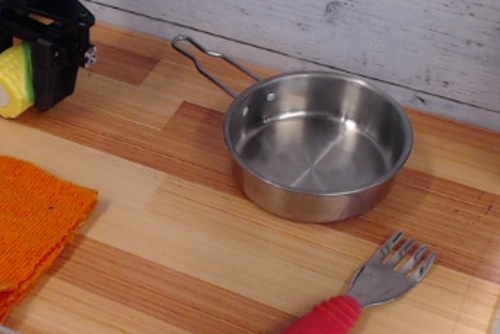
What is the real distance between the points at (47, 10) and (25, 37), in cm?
3.2
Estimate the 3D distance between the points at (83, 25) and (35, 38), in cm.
4.0
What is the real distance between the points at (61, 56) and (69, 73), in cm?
2.9
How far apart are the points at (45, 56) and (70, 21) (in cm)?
2.7
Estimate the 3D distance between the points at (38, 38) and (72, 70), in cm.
3.4
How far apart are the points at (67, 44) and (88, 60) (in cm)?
1.4
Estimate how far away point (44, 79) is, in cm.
49.3
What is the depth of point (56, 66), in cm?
48.5
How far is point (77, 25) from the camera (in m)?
0.47
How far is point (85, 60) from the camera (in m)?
0.48
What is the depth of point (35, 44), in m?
0.48
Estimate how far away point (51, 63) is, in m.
0.48
